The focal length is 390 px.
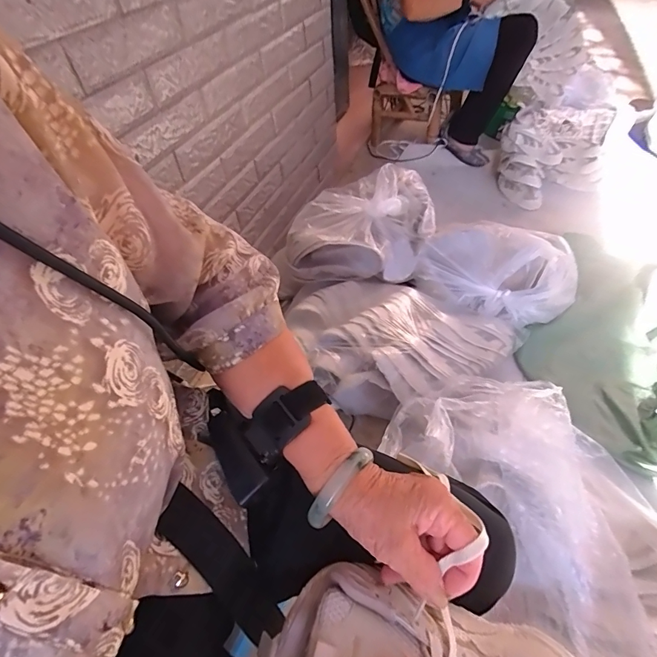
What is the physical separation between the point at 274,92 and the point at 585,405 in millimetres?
1034

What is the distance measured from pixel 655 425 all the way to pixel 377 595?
2.697 feet

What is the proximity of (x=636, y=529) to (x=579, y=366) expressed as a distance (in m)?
0.397

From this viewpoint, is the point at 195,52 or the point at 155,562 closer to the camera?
the point at 155,562

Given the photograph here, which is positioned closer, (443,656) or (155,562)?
(155,562)

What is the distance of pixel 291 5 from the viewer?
95.7 centimetres

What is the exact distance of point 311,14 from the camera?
3.474 ft

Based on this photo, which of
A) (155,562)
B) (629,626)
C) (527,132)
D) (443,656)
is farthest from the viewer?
(527,132)

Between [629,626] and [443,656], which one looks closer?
[443,656]

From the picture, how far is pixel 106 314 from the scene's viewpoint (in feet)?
0.620

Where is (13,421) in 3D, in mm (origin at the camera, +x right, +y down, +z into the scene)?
(-113, 33, 141)

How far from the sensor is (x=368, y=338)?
0.774 meters

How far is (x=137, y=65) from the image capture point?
0.611m

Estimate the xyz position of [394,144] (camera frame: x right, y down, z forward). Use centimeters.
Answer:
(28.4, -78.6, 167.3)

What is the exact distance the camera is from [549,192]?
150.6 cm

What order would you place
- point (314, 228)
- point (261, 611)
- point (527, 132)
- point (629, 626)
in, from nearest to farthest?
point (261, 611) → point (629, 626) → point (314, 228) → point (527, 132)

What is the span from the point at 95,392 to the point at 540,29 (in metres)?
1.710

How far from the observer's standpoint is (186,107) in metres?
0.720

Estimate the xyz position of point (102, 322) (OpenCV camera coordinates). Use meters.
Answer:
(-0.107, -0.003, 0.185)

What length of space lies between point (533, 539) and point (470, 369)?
32.6cm

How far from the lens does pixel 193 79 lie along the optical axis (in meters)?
0.716

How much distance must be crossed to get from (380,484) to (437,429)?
300 mm

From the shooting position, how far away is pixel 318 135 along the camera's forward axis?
1271mm
